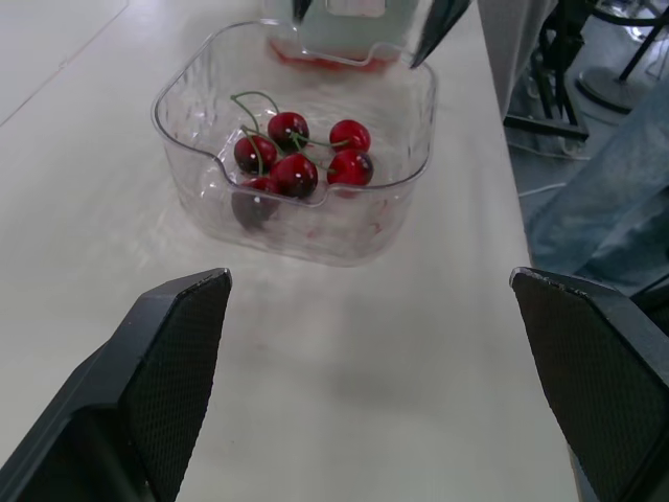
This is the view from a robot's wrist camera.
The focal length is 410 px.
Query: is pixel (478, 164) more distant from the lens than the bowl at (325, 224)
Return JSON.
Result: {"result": true}
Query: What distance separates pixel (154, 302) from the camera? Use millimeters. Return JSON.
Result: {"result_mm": 73}
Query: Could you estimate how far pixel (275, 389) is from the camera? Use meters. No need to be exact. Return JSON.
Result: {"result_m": 0.20}
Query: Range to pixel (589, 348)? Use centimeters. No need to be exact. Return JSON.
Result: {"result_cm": 7}
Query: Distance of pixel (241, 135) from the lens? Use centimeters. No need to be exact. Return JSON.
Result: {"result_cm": 31}
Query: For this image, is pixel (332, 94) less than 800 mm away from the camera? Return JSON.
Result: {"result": true}
